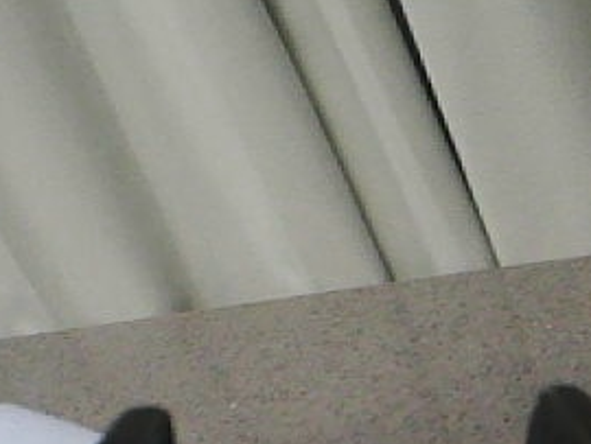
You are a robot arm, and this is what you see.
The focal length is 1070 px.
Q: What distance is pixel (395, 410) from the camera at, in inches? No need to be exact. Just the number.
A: 21
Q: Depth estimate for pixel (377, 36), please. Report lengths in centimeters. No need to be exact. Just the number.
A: 59
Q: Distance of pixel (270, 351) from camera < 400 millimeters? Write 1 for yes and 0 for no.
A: 0
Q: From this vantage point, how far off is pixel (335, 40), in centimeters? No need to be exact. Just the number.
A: 62
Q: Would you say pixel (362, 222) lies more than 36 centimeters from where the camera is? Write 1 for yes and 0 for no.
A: 1
